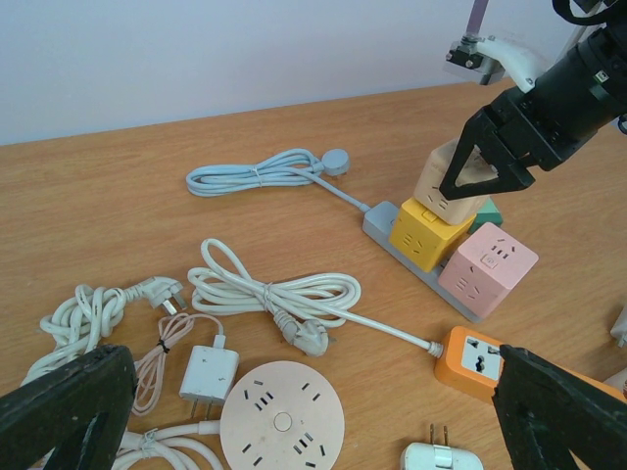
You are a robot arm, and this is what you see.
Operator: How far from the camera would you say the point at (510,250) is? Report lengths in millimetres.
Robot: 364
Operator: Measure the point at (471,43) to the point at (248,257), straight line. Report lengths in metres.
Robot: 0.301
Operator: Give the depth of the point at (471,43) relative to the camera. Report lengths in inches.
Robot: 11.6
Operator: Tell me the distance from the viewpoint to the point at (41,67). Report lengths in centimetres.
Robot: 47.6
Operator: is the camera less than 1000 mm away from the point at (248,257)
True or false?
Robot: true
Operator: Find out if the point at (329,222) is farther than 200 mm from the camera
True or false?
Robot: true
